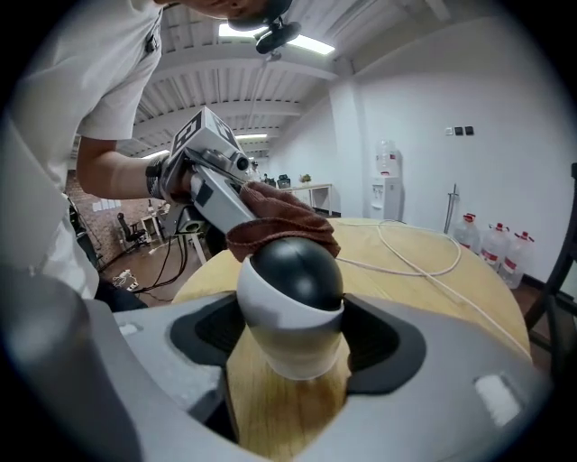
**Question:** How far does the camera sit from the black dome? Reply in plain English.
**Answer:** Roughly 71 mm.

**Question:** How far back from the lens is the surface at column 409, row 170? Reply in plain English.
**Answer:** Its depth is about 1225 mm.

